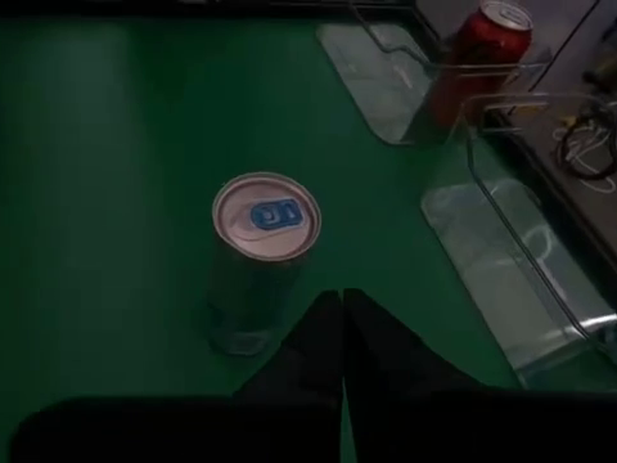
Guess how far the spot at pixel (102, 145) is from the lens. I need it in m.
Approximately 0.369 m.
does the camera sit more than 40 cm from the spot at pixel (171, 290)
No
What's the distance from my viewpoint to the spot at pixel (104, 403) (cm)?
About 3.3 cm from the camera.
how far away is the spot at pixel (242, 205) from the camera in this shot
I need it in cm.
I'd say 19.4 cm.
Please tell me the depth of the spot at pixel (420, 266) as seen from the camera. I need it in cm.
Approximately 36.7 cm.
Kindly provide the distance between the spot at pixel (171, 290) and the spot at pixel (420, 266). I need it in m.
Estimated: 0.210 m.
